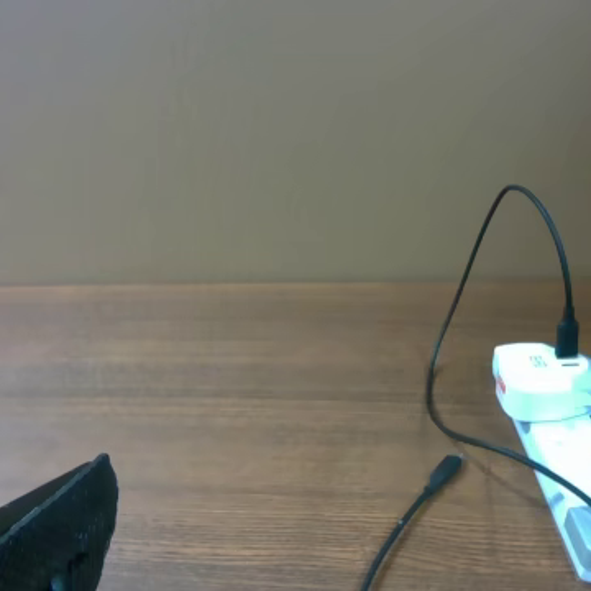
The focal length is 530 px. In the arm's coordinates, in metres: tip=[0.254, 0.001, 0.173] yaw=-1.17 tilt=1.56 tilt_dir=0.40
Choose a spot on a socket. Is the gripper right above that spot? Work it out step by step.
Socket: at (583, 448)
Where the gripper would land: below the picture
Offset right in the picture ≈ 0.126 m
Offset up in the picture ≈ 0.184 m
Picture right, in the arm's axes = (cos(yaw), sin(yaw)) = (cos(-1.17), sin(-1.17)) = (0.390, -0.921)
Picture up, in the arm's axes = (-sin(yaw), cos(yaw)) = (0.921, 0.390)
Move = offset right × picture right + offset up × picture up = 0.126 × (0.390, -0.921) + 0.184 × (0.921, 0.390) = (0.219, -0.044) m
Goal = tip + move = (0.254, 0.001) + (0.219, -0.044) = (0.473, -0.043) m
Distance to move = √(0.219² + (-0.044)²) = 0.223 m
Lined up (within 0.02 m)? 0.223 ≥ 0.02, so no
